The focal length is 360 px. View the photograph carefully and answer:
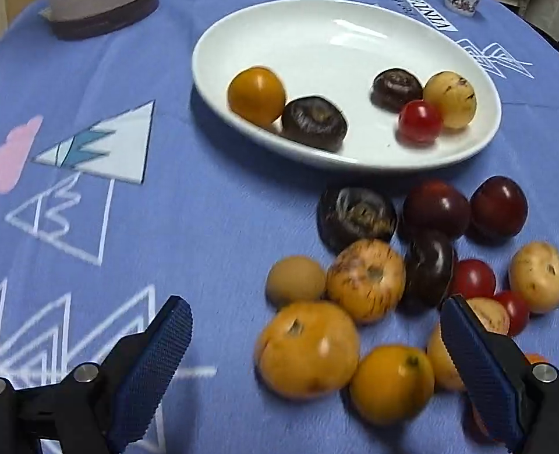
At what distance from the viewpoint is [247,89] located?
0.210 meters

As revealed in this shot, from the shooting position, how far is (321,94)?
0.915 feet

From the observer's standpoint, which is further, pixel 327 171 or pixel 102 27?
pixel 102 27

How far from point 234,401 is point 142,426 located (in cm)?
8.4

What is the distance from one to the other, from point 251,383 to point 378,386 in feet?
0.202

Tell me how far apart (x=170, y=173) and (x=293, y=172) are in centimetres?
8.3

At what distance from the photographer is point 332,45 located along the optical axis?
0.327 m

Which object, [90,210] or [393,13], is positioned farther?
[393,13]

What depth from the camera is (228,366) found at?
0.164 metres

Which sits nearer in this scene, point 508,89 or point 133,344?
point 133,344

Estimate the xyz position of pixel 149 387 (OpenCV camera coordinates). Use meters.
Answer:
(-0.036, 0.044, 0.087)

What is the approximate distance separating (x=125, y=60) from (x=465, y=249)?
354 millimetres

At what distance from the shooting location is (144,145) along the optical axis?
0.810ft

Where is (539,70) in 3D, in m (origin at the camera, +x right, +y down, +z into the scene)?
(0.352, -0.212, 0.359)

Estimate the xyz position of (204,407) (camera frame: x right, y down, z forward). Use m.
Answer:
(-0.037, 0.085, 0.152)

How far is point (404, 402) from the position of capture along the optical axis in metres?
0.127

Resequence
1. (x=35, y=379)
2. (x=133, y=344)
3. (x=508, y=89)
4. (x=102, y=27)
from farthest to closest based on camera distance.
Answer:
(x=102, y=27)
(x=508, y=89)
(x=35, y=379)
(x=133, y=344)

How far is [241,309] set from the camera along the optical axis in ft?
0.597

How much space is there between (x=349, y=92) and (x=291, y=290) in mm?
189

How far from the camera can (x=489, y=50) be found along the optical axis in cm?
37.0

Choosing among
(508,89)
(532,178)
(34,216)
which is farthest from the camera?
(508,89)

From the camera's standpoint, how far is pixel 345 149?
0.235 m

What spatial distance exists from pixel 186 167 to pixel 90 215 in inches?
2.87
